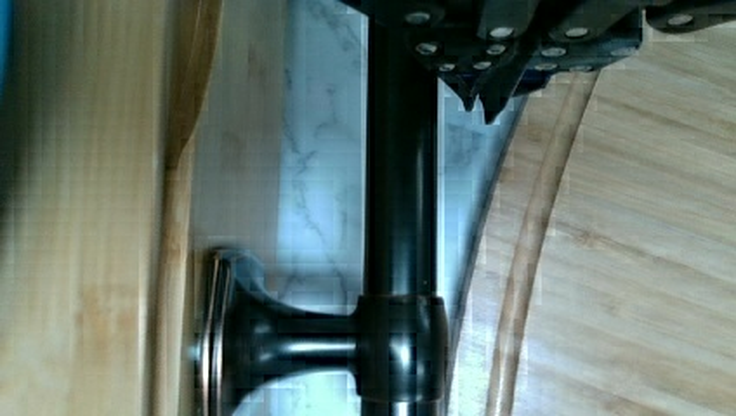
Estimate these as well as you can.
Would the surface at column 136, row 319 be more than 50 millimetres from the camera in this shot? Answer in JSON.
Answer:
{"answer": true}
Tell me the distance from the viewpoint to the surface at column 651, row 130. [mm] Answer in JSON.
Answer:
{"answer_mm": 232}
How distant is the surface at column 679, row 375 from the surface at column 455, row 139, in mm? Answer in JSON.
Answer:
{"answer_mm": 136}
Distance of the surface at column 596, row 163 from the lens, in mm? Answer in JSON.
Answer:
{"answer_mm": 231}
